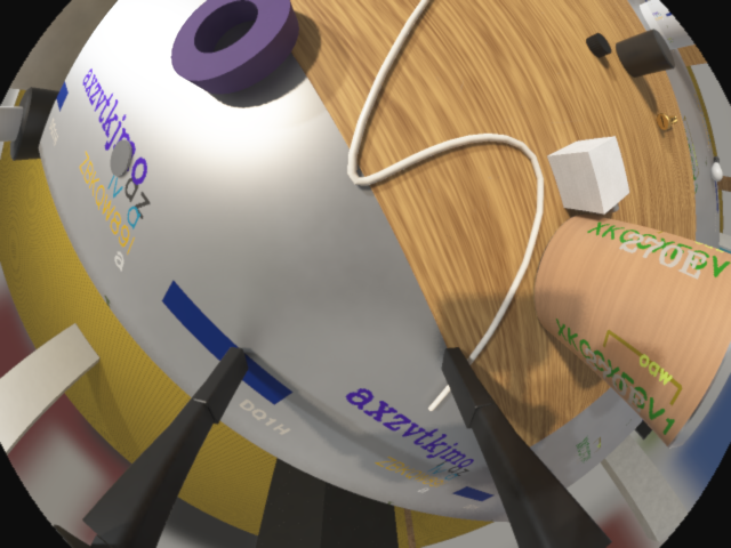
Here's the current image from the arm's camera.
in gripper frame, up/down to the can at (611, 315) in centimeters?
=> 4.8 centimetres up
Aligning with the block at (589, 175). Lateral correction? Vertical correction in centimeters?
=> 11.0 centimetres to the right; 9.9 centimetres up
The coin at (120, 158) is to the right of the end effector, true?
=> no
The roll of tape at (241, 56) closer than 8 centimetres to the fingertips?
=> no
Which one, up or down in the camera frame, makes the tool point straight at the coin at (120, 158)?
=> up
